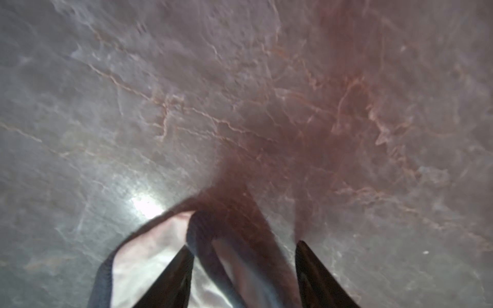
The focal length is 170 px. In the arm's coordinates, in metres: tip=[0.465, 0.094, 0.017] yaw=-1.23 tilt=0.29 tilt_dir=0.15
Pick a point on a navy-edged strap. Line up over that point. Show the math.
Navy-edged strap: at (198, 237)
Where the gripper would land: (242, 246)
Error right in the image ~ -0.022 m
Error up in the image ~ 0.012 m
Image right, in the arm's axes = (cos(yaw), sin(yaw)) = (cos(-1.23), sin(-1.23)) = (0.334, -0.942)
Image up, in the arm's axes = (-sin(yaw), cos(yaw)) = (0.942, 0.334)
Move = error right * image right + error up * image up = -0.022 * (0.334, -0.942) + 0.012 * (0.942, 0.334) = (0.004, 0.025) m
Target = tip + move = (0.465, 0.094) + (0.004, 0.025) = (0.469, 0.119) m
Distance to move = sqrt(0.004**2 + 0.025**2) = 0.025 m
Lined up already (within 0.02 m)? 0.025 >= 0.02, so no
